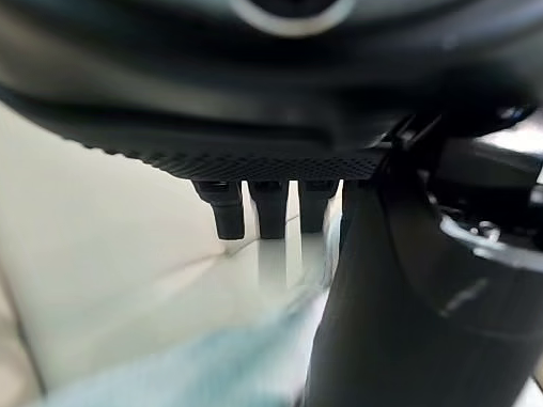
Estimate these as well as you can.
Query: Which is farther away in this picture, the spot at pixel [345, 276] or the spot at pixel [321, 109]?
Result: spot at pixel [345, 276]
Query: Which is farther away in this picture, the spot at pixel [185, 135] or the spot at pixel [344, 3]?
Result: spot at pixel [185, 135]
Query: Estimate how far from the lens the spot at pixel [491, 166] is. [centimetres] Number only.
Result: 6.4
Query: how far the spot at pixel [345, 276] from the spot at pixel [540, 324]
[centimetres] Number only.
Result: 4.2
Query: Find the distance between the spot at pixel [481, 87] and the camera. [centimetres] Number only.
Result: 5.5
Query: At what distance from the camera does the spot at pixel [540, 324] appear, in centimetres? Number only.
Result: 5.8
Query: What's the spatial distance between the spot at pixel [185, 135] and the spot at pixel [321, 109], in centimetres? Number only.
Result: 2.8
